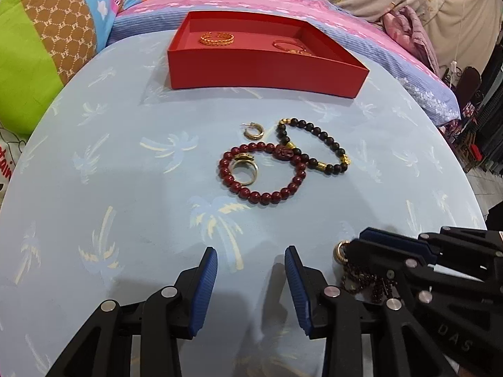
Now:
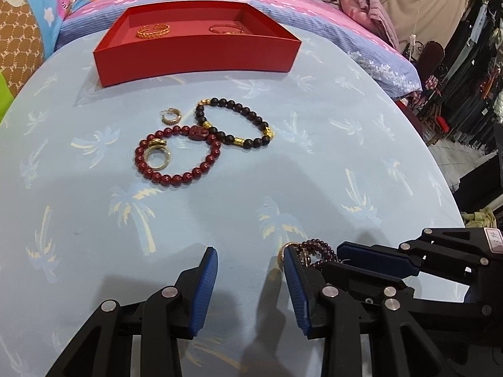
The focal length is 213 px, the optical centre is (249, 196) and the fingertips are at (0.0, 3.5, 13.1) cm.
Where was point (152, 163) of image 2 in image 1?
[238, 177]
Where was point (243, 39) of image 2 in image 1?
[313, 61]
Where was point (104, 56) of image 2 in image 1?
[177, 58]
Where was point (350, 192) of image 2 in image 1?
[410, 222]
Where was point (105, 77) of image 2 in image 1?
[176, 79]
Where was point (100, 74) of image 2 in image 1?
[171, 75]
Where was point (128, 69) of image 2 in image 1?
[202, 75]
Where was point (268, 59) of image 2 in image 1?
[337, 84]
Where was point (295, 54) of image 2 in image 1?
[362, 82]
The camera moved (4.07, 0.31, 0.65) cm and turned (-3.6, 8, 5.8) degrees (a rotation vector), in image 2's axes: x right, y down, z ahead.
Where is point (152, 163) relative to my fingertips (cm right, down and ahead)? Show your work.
Same point in image 1: (238, 177)
Lens distortion: too large to triangulate
Estimated depth ≈ 14.7 cm
Right of the camera ≈ -7.3 cm
Down from the camera ≈ -2.5 cm
From the fingertips = (right, down, depth) − fingertips = (-7.3, -2.5, 14.7) − (0.0, 3.5, 13.1) = (-7.3, -6.0, 1.6) cm
Would closing now pinch that exact spot? no
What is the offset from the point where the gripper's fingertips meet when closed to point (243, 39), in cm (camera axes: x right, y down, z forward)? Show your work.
Same point in image 1: (313, 61)
Lens distortion: too large to triangulate
Estimated depth ≈ 18.5 cm
Right of the camera ≈ -0.7 cm
Down from the camera ≈ -17.0 cm
From the fingertips = (right, down, depth) − fingertips = (-0.7, -17.0, 18.5) − (0.0, 3.5, 13.1) = (-0.7, -20.5, 5.4) cm
Would closing now pinch that exact spot? no
